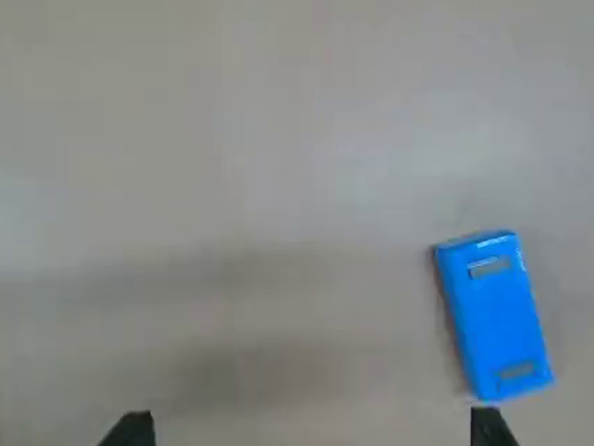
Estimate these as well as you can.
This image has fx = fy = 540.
> I'd like the distance from the camera to the eraser near (493, 315).
[A] 351 mm
[B] 218 mm
A
> what is distance of the point at (150, 182) to the camera
[A] 165 mm
[B] 401 mm
[C] 257 mm
[D] 106 mm
B
> does the point at (90, 355) sit further than 300 mm away from the lens
[A] No
[B] Yes
B
